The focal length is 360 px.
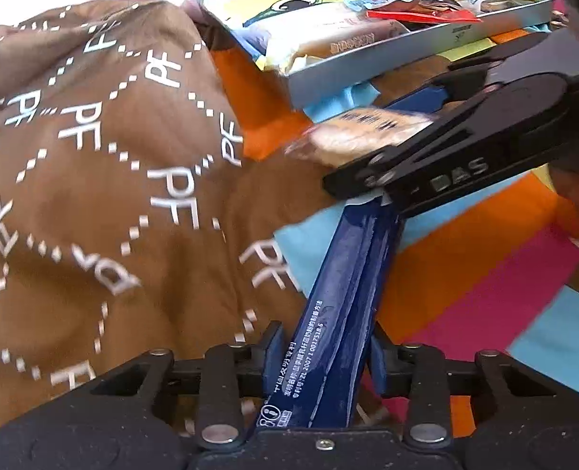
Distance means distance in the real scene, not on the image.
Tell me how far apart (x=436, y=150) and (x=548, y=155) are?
0.04 metres

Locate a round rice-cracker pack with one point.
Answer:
(359, 133)

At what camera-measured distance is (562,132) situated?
0.291ft

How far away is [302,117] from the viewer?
0.878 feet

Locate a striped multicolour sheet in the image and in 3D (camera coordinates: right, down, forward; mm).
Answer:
(487,280), at (115, 26, 182)

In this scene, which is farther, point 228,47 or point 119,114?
point 228,47

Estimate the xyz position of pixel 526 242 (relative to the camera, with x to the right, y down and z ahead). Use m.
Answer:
(0.152, 0.004, 0.193)

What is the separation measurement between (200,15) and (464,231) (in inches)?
13.94

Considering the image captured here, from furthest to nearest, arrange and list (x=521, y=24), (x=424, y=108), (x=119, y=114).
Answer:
(x=521, y=24) → (x=424, y=108) → (x=119, y=114)

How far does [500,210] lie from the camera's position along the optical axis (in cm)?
20.8

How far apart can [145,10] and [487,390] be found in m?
0.29

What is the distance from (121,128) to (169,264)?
85mm

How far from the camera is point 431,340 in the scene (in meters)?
0.17

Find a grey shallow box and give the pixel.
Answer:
[416,57]

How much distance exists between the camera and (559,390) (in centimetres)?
6.0

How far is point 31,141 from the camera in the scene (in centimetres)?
15.7

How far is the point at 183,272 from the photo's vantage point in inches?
6.36

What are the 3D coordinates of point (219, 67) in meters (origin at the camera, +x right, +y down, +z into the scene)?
(-0.064, -0.147, 0.284)

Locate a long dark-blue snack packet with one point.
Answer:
[345,289]

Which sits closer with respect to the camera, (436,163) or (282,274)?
(436,163)

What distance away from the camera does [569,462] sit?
0.04 metres
